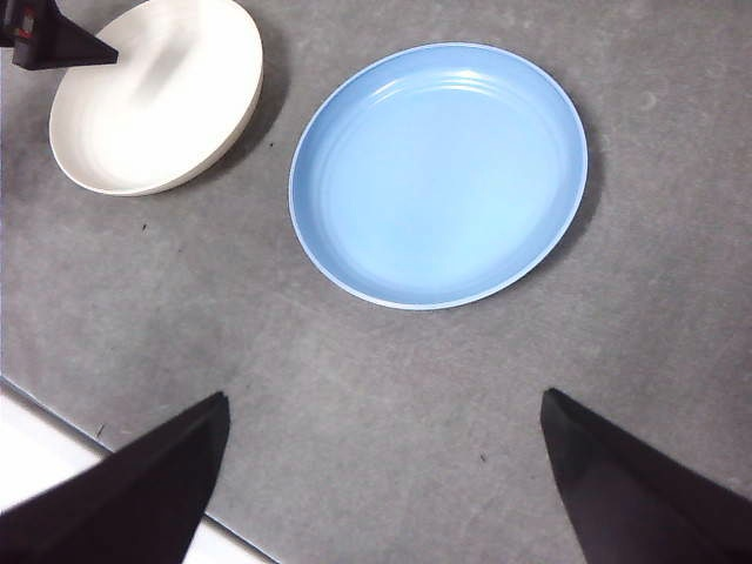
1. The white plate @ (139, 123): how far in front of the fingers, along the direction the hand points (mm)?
371 mm
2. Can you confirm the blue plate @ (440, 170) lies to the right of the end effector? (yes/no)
Yes
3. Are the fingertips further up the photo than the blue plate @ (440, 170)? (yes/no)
No
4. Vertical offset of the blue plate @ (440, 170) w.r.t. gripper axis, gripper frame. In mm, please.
Up by 9 mm
